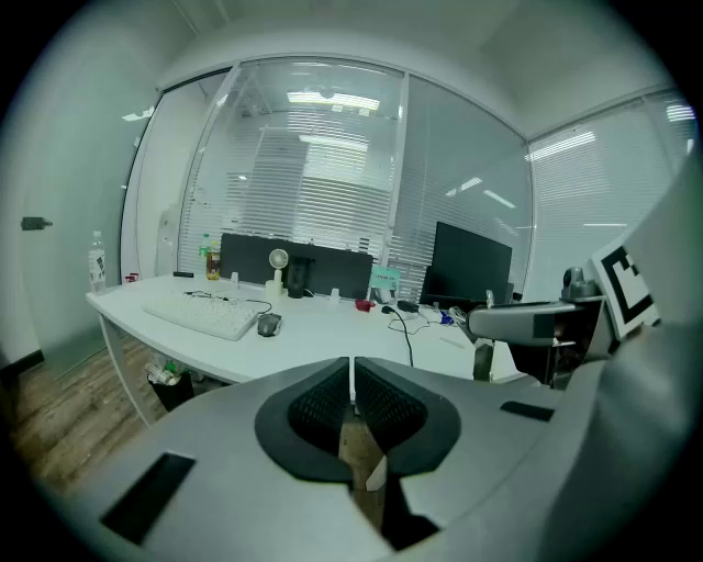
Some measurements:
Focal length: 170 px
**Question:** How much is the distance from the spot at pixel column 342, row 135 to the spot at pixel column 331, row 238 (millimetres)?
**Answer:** It's about 618 mm.

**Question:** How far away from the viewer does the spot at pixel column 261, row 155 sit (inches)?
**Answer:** Estimated at 29.6 in.

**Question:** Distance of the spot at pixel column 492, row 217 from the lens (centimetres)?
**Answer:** It's 89.4 cm away.

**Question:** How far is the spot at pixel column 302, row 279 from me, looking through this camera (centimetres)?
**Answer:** The spot at pixel column 302, row 279 sits about 73.8 cm away.

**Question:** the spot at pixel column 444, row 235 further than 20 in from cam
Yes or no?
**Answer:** yes

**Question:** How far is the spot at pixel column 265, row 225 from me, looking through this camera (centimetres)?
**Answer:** It's about 81.8 cm away.

